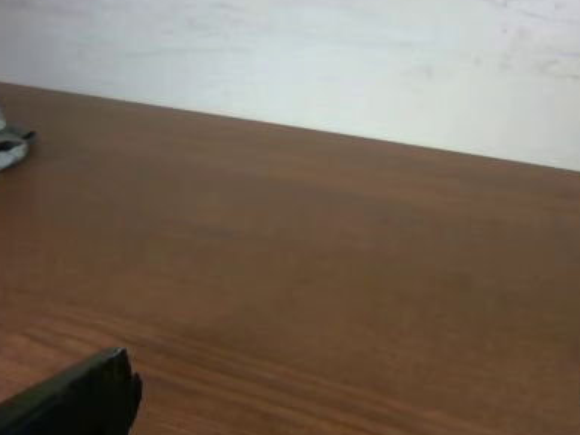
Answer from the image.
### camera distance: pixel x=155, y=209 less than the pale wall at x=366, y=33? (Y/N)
Y

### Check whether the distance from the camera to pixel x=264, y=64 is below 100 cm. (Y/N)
Y

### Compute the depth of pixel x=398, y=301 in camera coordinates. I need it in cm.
Around 36.3 cm.

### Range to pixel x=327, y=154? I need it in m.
About 0.584 m.

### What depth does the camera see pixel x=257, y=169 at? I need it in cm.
Somewhere near 55.3 cm.

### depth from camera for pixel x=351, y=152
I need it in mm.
About 589 mm.

